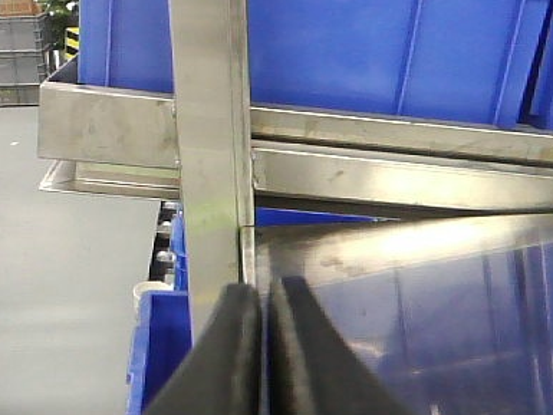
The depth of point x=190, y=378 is 8.8 cm.
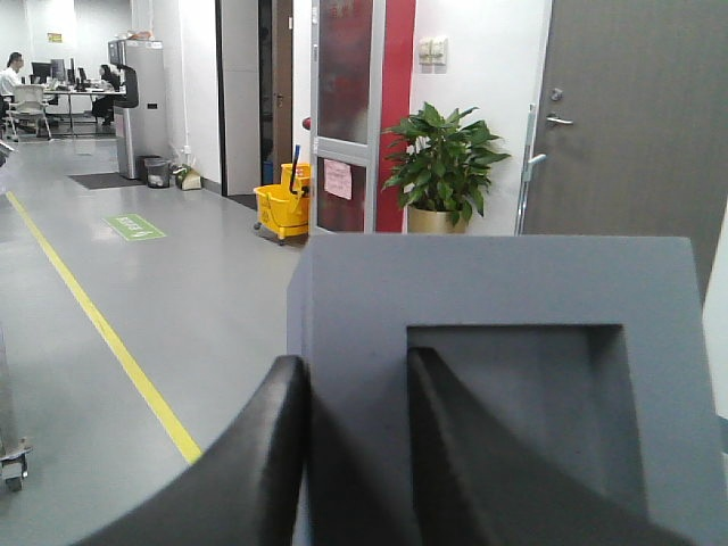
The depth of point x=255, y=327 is 259.8 cm.
